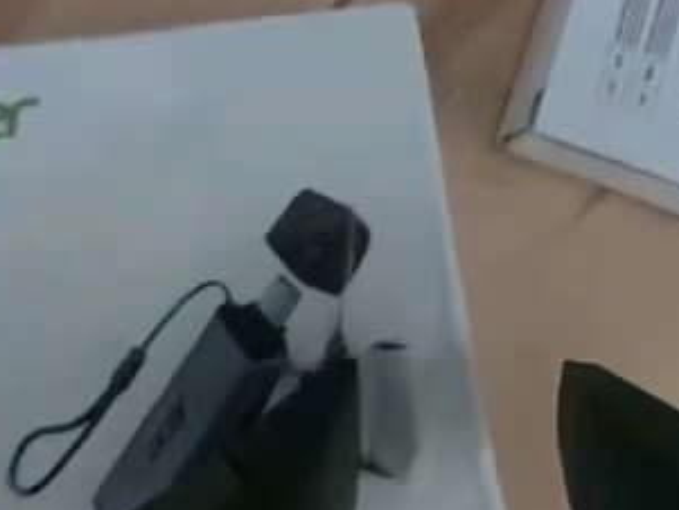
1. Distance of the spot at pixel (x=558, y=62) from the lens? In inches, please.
4.4 in
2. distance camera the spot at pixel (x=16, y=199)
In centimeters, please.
10.0 cm
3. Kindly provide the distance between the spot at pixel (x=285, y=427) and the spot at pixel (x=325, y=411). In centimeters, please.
0.7 cm
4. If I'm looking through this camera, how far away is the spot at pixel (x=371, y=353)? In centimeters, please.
10.4 cm
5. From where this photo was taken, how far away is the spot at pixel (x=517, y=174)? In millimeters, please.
124 mm
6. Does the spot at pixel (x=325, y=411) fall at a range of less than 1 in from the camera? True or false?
False
